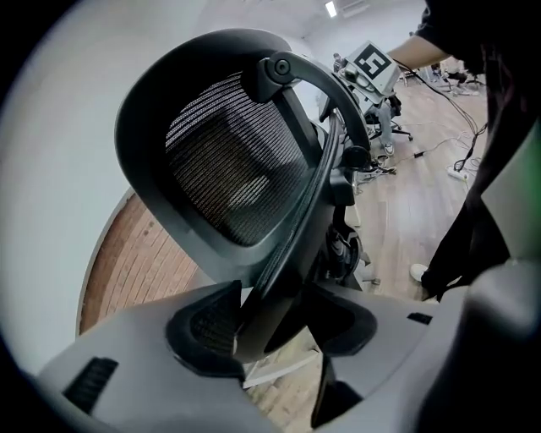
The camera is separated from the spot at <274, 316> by 8 centimetres.
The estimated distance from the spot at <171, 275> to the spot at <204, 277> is 28 centimetres.
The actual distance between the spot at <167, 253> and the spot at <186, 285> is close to 29 centimetres.
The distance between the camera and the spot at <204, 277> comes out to 78 centimetres.
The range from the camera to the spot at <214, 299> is 6 centimetres.
